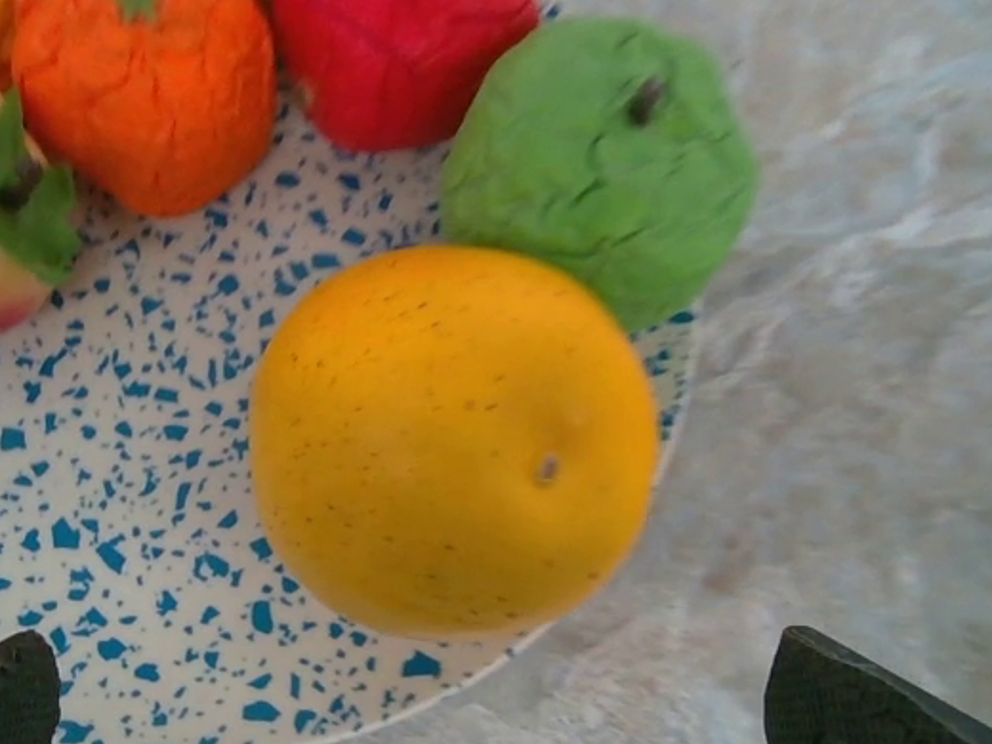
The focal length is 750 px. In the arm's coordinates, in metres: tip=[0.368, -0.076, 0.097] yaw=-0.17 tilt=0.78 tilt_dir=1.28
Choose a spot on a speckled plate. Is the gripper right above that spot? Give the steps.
Speckled plate: at (81, 584)
Where the gripper would land: (371, 657)
Offset right in the image ≈ -0.069 m
Offset up in the image ≈ 0.017 m
Image right, in the arm's axes = (cos(yaw), sin(yaw)) = (cos(-0.17), sin(-0.17)) = (0.986, -0.169)
Image up, in the arm's axes = (-sin(yaw), cos(yaw)) = (0.169, 0.986)
Move = offset right × image right + offset up × image up = -0.069 × (0.986, -0.169) + 0.017 × (0.169, 0.986) = (-0.065, 0.028) m
New position = tip + move = (0.368, -0.076) + (-0.065, 0.028) = (0.303, -0.048) m
Length of the move = √((-0.065)² + 0.028²) = 0.071 m
Lined up (within 0.02 m)? 0.071 ≥ 0.02, so no
